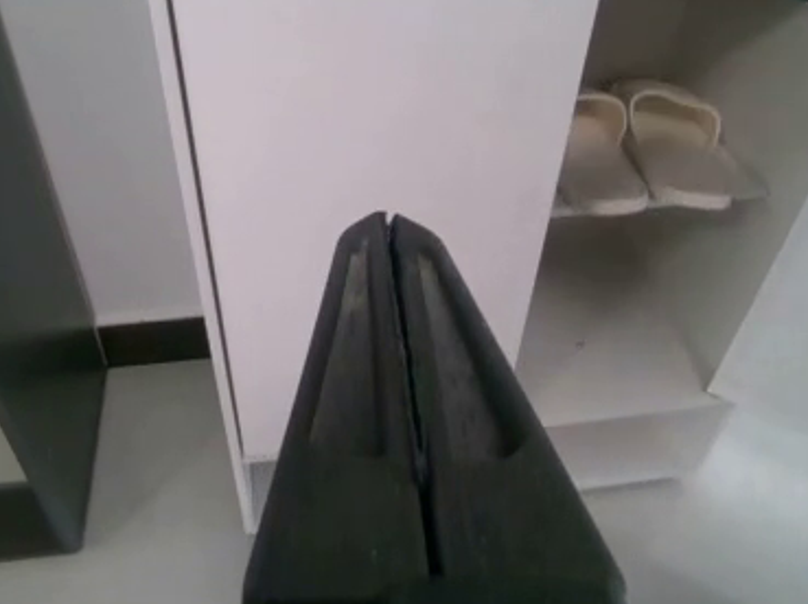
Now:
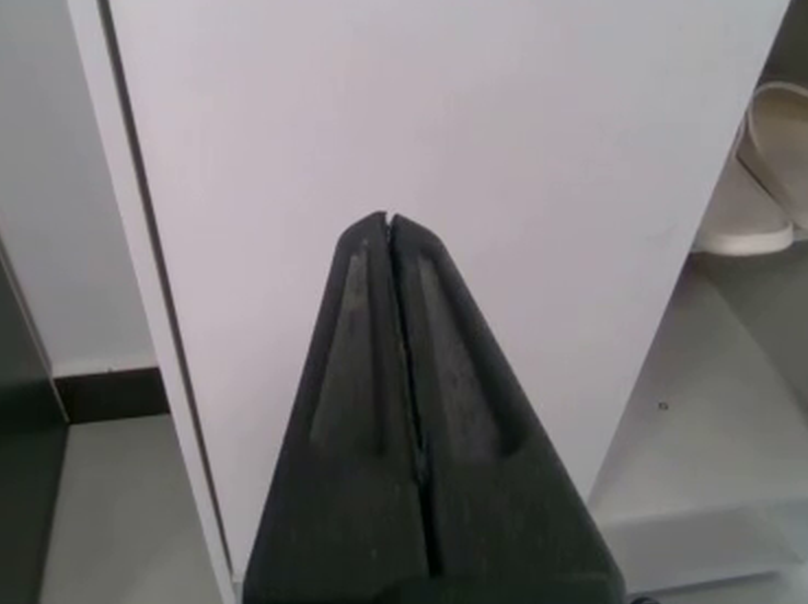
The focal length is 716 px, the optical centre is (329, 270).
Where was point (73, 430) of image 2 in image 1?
[111, 372]
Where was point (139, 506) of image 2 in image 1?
[166, 430]
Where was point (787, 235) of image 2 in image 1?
[642, 201]
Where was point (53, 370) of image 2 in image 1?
[96, 320]
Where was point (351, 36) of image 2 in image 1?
[317, 67]
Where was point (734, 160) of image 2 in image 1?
[618, 149]
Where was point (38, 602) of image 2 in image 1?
[88, 500]
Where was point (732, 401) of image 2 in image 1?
[635, 340]
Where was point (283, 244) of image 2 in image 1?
[277, 198]
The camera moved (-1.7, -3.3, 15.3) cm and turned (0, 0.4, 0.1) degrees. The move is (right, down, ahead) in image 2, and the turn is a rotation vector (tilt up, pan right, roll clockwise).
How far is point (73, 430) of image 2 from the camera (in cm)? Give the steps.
Same point in image 1: (111, 372)
Lens distortion: small
With the camera's turn undone = (111, 372) rotated by (0, -0.4, -0.1) degrees = (106, 373)
Disparity in y = 373 - 430 = -57 px
Pixels from centre = 373 - 270 = 103 px
Depth = (focal length * move down - pixels from centre * move ahead) / disparity = (716 * (-3.3) - 103 * 15.3) / (-57) = (-2362.8 - 1575.9) / (-57) = -3938.7 / (-57) = 69.1 cm
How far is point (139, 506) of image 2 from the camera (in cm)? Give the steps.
Same point in image 1: (166, 430)
Lens distortion: small
With the camera's turn undone = (166, 430) rotated by (0, -0.4, -0.1) degrees = (161, 431)
Disparity in y = 431 - 506 = -75 px
Pixels from centre = 431 - 270 = 161 px
Depth = (focal length * move down - pixels from centre * move ahead) / disparity = (716 * (-3.3) - 161 * 15.3) / (-75) = (-2362.8 - 2463.3) / (-75) = -4826.1 / (-75) = 64.3 cm
